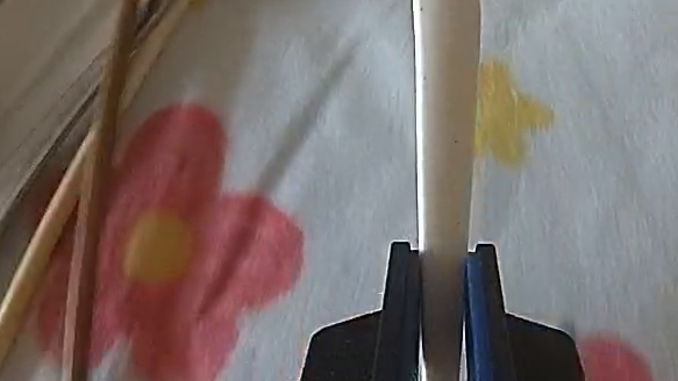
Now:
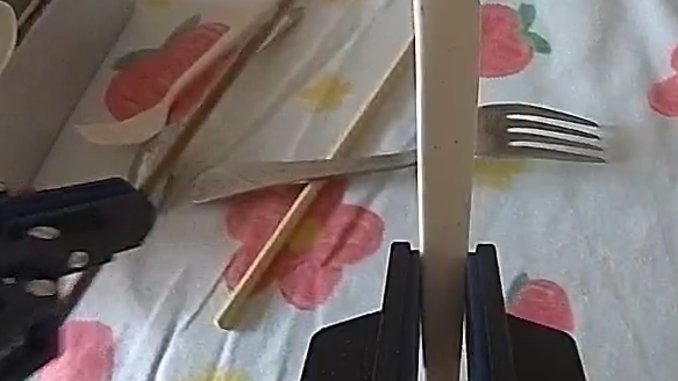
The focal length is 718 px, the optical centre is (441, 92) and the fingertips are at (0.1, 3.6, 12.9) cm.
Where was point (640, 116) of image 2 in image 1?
out of view
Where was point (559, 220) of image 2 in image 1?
[619, 219]
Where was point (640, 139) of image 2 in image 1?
out of view
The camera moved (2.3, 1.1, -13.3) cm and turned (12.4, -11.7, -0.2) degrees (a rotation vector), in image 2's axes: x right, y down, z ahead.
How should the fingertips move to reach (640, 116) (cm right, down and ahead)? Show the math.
Match in image 1: out of view, so can't triangulate
Depth by eye: about 28.7 cm
Right of the camera: about 8.1 cm
Down from the camera: about 1.0 cm
Offset = (right, down, depth) - fingertips = (8.1, 1.0, 28.7) - (0.1, 3.6, 12.9) = (8.0, -2.6, 15.8) cm
Would closing now pinch that exact spot? no
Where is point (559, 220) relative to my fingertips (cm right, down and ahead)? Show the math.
Match in image 1: (619, 219)
Lens distortion: small
Corrected for the turn = (619, 219) rotated by (-12.4, 11.7, 0.2) degrees = (804, 408)
Parallax in x = 804 - 559 = 245 px
Pixels from centre = 804 - 441 = 363 px
Depth = (focal length * move right - pixels from centre * move ahead) / parallax = (718 * 2.3 - 363 * (-13.3)) / 245 = (1651.4 - (-4827.9)) / 245 = 6479.3 / 245 = 26.4 cm
Right of the camera = (x - centre x) * depth / focal length = (559 - 441) * 26.4 / 718 = 4.3 cm
Down from the camera = (y - centre y) * depth / focal length = (220 - 92) * 26.4 / 718 = 4.7 cm
Offset = (right, down, depth) - fingertips = (4.3, 4.7, 26.4) - (0.1, 3.6, 12.9) = (4.2, 1.1, 13.5) cm
Would closing now pinch that exact spot? no
